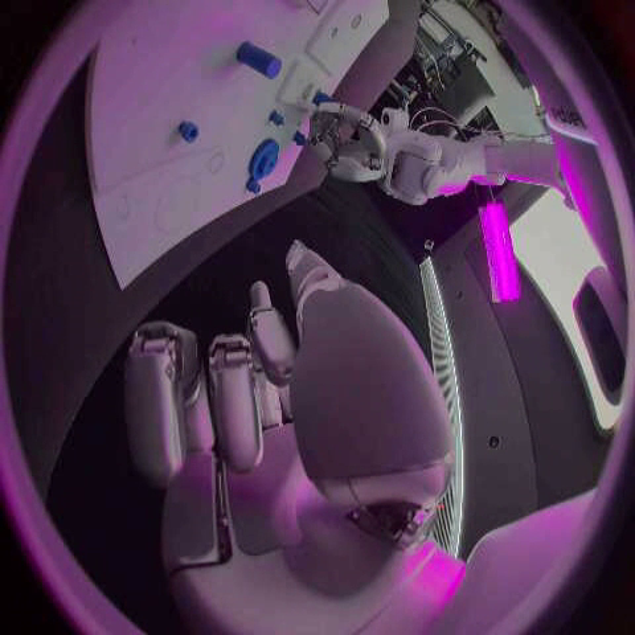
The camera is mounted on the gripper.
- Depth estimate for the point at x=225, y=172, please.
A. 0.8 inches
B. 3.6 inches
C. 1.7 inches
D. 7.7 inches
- D
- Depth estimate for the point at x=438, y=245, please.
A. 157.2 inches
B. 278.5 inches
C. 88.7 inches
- C
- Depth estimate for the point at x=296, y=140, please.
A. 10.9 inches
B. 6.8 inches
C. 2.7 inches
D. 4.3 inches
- A
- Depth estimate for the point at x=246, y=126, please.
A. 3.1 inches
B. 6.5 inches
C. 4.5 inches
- B
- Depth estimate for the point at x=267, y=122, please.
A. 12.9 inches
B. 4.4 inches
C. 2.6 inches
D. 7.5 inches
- D
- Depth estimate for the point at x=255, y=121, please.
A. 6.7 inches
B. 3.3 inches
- A
